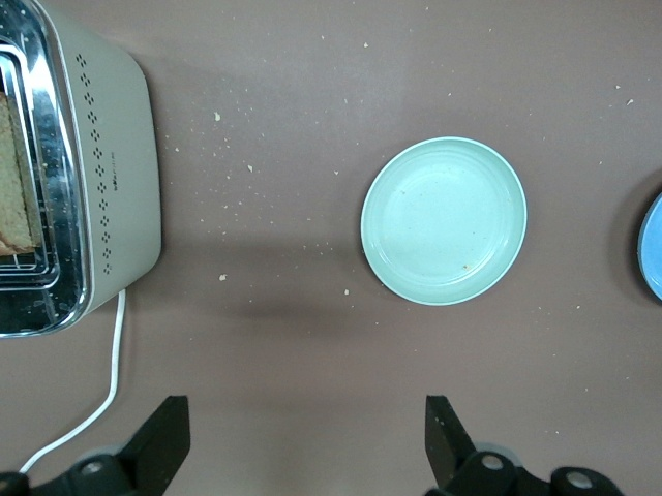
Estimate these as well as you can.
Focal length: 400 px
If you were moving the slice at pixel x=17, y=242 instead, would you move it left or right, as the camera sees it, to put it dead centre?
Right.
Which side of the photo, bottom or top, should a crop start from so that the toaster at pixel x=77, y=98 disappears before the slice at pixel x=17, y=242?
Top.
